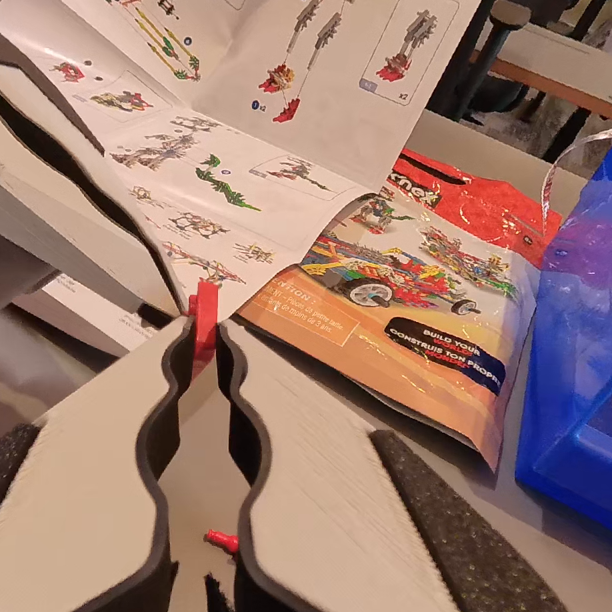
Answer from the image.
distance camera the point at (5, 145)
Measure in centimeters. 13.8 centimeters
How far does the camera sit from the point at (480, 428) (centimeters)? 27.6 centimeters
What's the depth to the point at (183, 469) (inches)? 8.5 inches
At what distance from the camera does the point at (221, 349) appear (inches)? 4.9 inches
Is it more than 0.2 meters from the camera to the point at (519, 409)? yep
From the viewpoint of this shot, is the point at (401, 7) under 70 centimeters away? yep
